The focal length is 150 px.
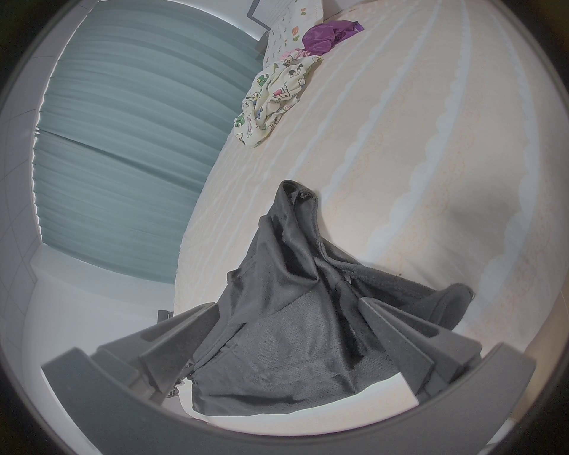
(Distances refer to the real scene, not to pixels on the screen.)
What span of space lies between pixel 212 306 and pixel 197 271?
50.7cm

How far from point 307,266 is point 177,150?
1.687 m

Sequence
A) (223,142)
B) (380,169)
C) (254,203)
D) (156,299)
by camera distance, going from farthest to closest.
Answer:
1. (156,299)
2. (223,142)
3. (254,203)
4. (380,169)

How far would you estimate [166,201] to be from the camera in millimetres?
1407

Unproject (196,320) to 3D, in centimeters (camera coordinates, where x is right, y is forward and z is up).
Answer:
(-4.5, 6.5, -4.7)

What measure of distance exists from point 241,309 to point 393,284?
0.175 m

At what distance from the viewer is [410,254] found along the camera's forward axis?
0.083 meters

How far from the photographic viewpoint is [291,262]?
0.461ft

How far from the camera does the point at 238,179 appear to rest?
0.410m

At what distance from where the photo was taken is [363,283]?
0.098 metres

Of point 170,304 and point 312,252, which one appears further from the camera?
point 170,304

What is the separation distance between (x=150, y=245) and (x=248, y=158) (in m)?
2.041

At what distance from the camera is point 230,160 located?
2.004ft

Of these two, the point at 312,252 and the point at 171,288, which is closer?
the point at 312,252

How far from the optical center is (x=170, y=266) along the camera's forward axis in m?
1.884

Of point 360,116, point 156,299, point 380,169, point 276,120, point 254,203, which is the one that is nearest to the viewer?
point 380,169

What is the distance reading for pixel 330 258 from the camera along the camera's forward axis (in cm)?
11.9

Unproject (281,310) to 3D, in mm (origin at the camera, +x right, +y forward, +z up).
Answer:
(-2, 141, -82)

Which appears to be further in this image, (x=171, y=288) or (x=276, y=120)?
(x=171, y=288)

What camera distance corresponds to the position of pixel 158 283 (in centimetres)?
191.1

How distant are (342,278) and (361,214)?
56 mm

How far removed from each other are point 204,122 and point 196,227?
3.559 feet

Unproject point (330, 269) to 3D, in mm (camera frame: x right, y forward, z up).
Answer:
(37, 115, -32)
